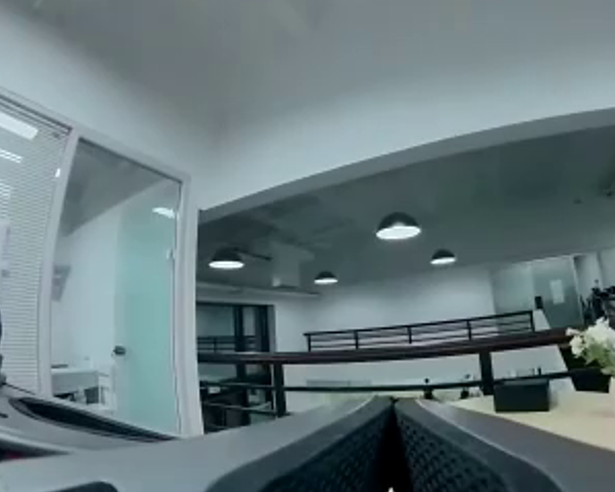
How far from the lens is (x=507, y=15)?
4.506 ft

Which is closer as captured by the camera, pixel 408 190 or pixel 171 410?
pixel 171 410

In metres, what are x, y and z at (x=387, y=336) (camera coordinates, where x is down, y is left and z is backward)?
(1.848, -1.562, -5.985)

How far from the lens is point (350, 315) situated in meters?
6.453

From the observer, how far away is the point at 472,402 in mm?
1016

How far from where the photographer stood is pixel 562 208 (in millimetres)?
4332

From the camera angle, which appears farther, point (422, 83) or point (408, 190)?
point (408, 190)

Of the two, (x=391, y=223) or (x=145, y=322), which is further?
(x=391, y=223)

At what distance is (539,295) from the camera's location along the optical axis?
15.626 ft

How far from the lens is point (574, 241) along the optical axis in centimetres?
411.9

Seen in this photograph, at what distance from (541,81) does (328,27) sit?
5.231ft

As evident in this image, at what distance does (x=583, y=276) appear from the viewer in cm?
423.5

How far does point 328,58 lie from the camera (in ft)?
6.732

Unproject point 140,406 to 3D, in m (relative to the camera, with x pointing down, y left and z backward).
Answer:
(1.134, 1.271, -2.127)

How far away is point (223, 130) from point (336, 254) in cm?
424.7

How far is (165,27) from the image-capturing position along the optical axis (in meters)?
2.180

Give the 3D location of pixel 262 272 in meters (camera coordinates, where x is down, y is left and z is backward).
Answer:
(0.430, 0.739, -5.178)

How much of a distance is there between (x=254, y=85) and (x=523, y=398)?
268.5 centimetres

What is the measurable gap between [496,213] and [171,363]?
5478mm

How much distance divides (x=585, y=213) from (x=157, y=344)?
6370 millimetres

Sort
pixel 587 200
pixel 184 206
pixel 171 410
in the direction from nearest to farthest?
pixel 171 410 < pixel 184 206 < pixel 587 200

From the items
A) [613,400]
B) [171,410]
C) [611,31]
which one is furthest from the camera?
[171,410]

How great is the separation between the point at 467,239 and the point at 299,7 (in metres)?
4.698
